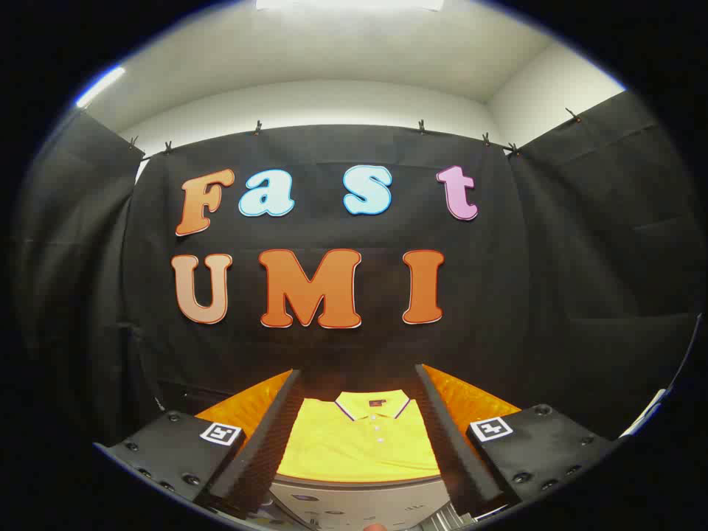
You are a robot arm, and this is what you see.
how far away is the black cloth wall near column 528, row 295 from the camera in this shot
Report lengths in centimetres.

87.0cm.

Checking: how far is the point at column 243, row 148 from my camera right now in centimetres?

I'd say 87.2cm.

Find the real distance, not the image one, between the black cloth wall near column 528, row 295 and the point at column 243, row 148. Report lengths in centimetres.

Estimated: 151.7cm.

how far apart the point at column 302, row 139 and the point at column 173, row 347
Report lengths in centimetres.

Roughly 122.7cm in a straight line.

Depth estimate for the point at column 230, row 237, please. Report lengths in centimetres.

It's about 83.1cm away.

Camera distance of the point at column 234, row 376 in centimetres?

Around 80.0cm.

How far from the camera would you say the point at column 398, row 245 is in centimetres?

Roughly 86.8cm from the viewpoint.

